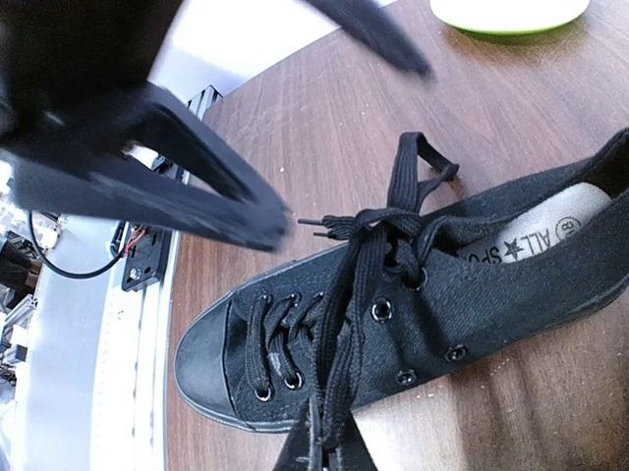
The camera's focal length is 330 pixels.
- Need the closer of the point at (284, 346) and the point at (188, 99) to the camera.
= point at (284, 346)
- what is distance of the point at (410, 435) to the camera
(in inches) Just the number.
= 5.2
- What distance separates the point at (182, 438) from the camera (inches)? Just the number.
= 7.7
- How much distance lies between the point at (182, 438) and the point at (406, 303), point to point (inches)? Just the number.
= 7.8
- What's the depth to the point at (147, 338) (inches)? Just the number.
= 10.3
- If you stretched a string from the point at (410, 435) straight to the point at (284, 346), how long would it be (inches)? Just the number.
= 2.9
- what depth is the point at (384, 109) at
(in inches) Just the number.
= 9.4
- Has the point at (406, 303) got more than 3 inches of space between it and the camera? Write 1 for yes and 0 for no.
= 1
